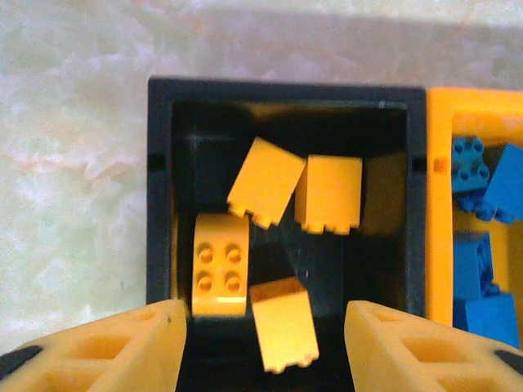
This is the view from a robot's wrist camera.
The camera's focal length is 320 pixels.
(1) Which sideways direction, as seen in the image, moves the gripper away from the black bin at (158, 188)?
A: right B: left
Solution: A
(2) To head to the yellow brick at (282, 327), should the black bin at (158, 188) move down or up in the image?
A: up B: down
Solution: B
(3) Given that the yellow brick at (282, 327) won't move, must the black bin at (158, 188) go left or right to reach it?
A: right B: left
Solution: A
